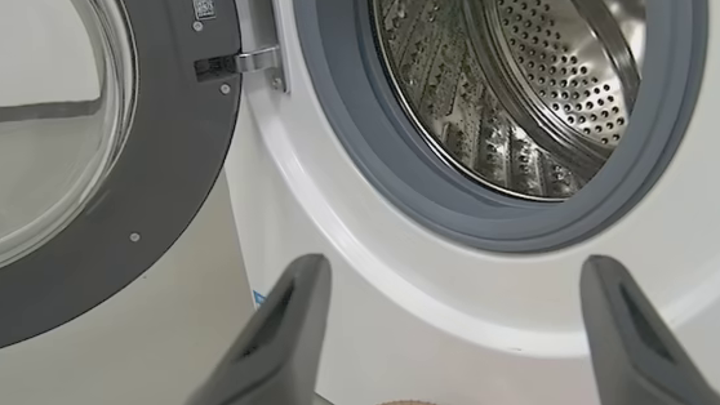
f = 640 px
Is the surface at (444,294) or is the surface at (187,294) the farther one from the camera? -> surface at (187,294)
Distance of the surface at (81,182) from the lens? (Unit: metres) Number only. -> 0.527
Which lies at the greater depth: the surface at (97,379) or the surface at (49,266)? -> surface at (97,379)
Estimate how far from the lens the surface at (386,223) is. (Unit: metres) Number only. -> 0.564
